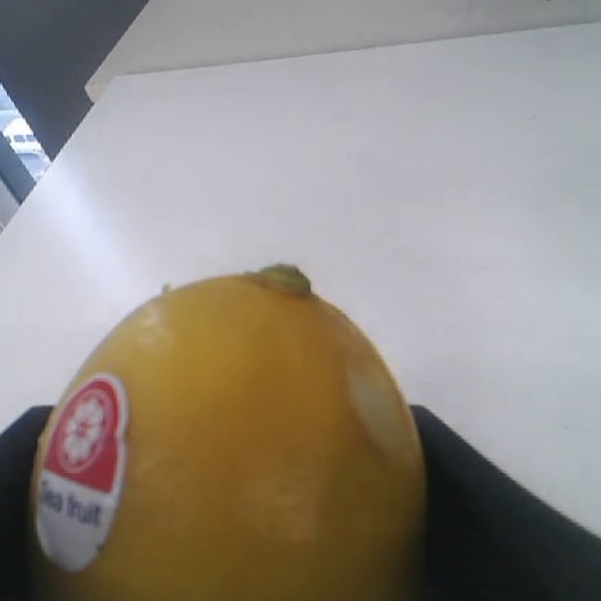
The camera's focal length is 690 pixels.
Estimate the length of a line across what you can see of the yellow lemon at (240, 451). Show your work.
Real span: about 5.2 cm
Endpoints: (40, 451), (420, 451)
Span in pixels = 420 - 40 = 380 px
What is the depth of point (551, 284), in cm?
43.7
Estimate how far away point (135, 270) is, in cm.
60.2
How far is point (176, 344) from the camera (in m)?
0.09
